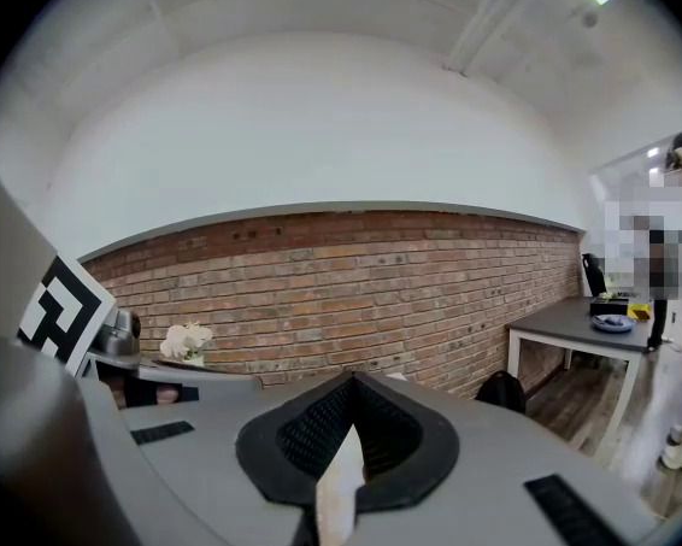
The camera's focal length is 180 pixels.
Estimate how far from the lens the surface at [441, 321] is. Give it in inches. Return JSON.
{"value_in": 32.5}
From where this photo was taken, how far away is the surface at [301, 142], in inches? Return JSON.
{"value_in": 27.0}
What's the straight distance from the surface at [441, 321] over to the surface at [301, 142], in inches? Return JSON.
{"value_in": 41.5}
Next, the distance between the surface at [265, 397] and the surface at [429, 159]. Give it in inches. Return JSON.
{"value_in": 39.8}
